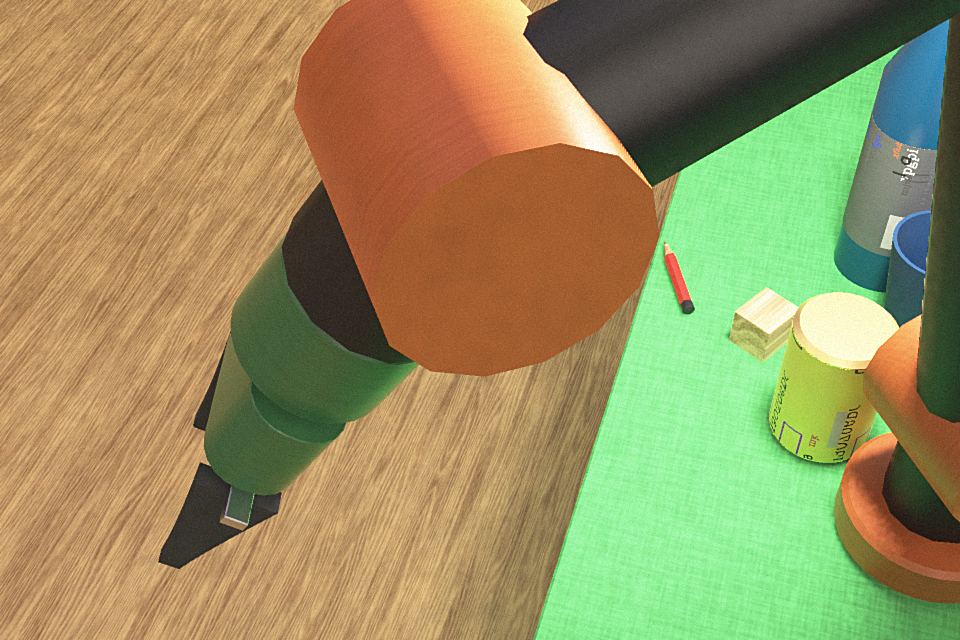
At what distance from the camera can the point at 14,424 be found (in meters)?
1.907

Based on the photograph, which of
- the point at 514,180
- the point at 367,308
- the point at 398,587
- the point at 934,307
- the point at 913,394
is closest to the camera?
the point at 514,180

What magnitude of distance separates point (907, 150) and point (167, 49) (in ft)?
6.274

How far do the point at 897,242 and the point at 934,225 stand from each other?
30.8 centimetres

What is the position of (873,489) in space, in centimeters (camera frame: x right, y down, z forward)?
(27.1, 11.7, 89.3)

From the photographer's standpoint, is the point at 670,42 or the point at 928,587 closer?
the point at 670,42

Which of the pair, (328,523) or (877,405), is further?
(328,523)

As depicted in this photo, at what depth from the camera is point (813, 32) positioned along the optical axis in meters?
0.453

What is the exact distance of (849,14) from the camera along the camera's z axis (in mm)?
458

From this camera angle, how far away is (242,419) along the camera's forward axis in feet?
1.671

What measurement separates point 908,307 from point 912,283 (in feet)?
0.090

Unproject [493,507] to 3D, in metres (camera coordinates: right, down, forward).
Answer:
(0.019, 0.262, 1.807)

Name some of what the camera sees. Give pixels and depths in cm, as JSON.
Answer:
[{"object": "block", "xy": [763, 324], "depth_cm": 100.6}]

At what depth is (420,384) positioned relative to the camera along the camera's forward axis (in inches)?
77.42

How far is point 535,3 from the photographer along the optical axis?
8.905ft

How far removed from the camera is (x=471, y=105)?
1.300 feet

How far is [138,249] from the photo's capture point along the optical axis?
217.4cm

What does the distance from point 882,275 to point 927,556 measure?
0.289 metres
